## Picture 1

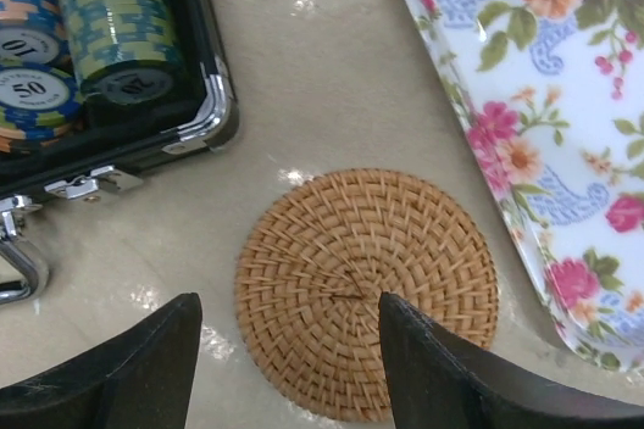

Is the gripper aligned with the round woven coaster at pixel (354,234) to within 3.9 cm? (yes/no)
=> Yes.
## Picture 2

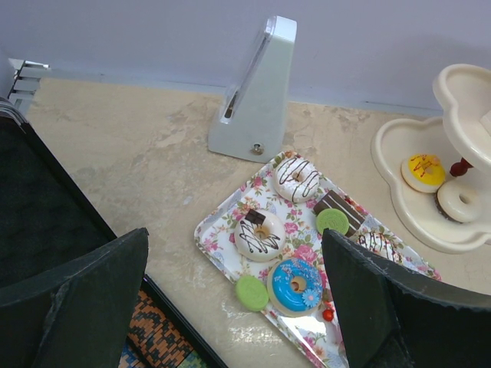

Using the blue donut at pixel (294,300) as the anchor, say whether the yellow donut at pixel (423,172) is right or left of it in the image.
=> Right.
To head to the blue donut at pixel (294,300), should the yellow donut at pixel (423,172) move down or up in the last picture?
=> Down.
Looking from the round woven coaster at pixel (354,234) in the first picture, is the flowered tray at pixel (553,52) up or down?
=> Up.
